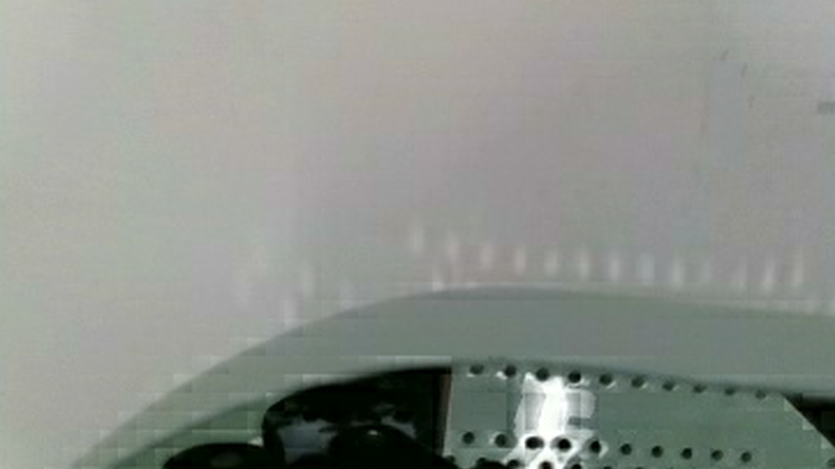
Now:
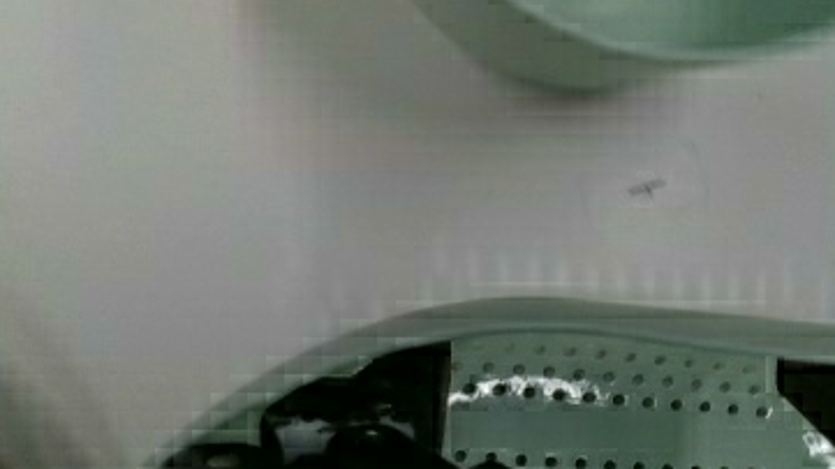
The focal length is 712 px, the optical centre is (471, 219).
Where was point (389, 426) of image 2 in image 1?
on the gripper
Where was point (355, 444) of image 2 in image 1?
on the gripper
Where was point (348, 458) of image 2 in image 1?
on the gripper
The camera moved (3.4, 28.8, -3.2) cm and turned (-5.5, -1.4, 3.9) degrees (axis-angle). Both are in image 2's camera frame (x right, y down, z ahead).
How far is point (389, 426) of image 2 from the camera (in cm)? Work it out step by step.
Same point in image 1: it moves with the camera, so can't triangulate
Estimated depth ≈ 10.5 cm
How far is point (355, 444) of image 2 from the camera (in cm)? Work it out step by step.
Same point in image 1: it moves with the camera, so can't triangulate
Estimated depth ≈ 10.1 cm
